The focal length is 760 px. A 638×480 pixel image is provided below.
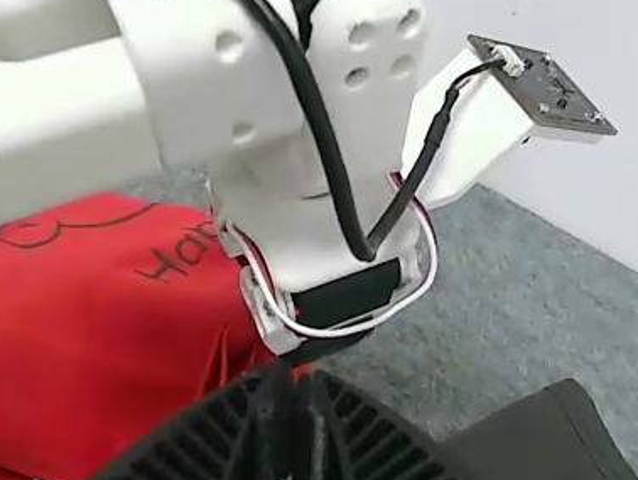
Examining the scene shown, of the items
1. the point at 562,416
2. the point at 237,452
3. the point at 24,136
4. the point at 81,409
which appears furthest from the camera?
the point at 562,416

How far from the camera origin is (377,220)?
0.20m

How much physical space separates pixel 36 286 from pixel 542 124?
0.22m

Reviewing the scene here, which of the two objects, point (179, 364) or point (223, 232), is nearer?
point (223, 232)

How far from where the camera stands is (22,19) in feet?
0.47

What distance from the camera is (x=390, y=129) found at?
17.1 centimetres

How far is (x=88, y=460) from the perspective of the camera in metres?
0.29

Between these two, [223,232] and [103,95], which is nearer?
[103,95]

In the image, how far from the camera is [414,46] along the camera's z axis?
0.499ft

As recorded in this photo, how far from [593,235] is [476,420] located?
259 mm

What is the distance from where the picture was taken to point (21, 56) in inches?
5.89

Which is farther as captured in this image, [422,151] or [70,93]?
[422,151]

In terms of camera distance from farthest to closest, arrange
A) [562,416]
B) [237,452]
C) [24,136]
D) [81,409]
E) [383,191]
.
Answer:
[562,416], [81,409], [383,191], [24,136], [237,452]

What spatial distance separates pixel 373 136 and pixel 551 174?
46.6 cm

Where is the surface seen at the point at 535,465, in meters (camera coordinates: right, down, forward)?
(0.114, 0.118, 0.394)

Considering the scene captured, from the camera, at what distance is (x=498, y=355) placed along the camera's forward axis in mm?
481

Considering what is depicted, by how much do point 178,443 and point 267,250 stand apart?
0.09 m

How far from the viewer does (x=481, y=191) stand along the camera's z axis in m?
0.61

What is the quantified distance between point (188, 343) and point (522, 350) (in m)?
0.26

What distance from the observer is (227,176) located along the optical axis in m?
0.20

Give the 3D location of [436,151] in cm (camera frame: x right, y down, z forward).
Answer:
(3.4, -2.5, 21.6)

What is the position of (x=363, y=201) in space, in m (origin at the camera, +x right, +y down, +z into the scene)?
(0.011, -0.010, 0.191)

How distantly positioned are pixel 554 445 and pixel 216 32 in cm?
34.1
